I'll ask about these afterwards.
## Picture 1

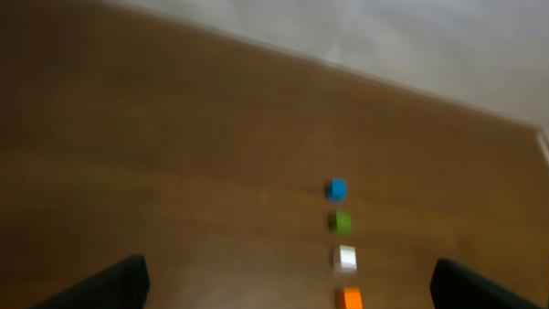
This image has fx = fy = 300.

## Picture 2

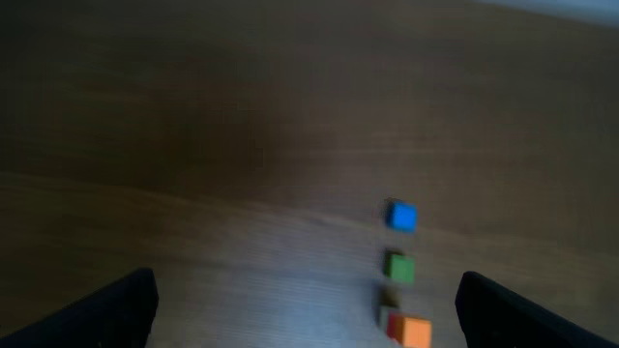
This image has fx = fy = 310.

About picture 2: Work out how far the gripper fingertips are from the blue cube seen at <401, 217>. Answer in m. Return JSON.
{"estimate_m": 0.312}
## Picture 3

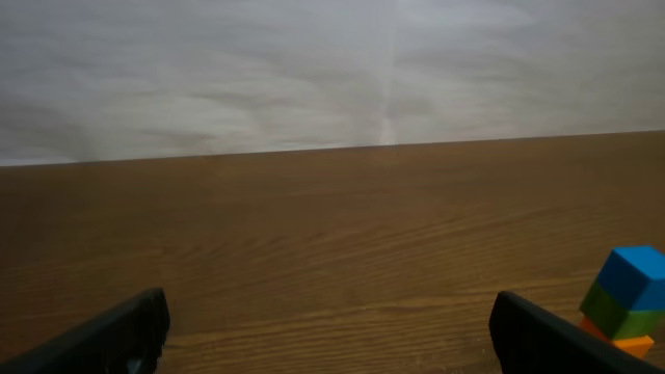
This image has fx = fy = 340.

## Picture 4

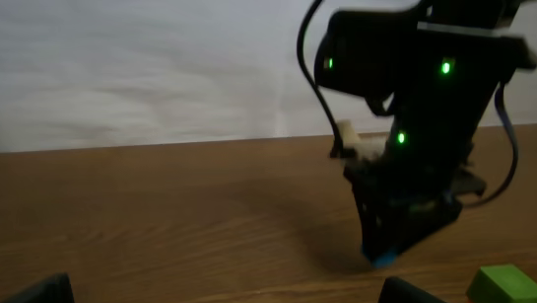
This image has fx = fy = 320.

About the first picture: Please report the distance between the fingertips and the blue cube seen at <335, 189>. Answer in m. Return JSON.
{"estimate_m": 0.435}
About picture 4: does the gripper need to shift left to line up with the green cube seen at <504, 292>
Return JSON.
{"estimate": false}
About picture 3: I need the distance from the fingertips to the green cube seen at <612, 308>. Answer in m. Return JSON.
{"estimate_m": 0.228}
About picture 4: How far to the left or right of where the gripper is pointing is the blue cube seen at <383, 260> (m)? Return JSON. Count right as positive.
{"right_m": 0.155}
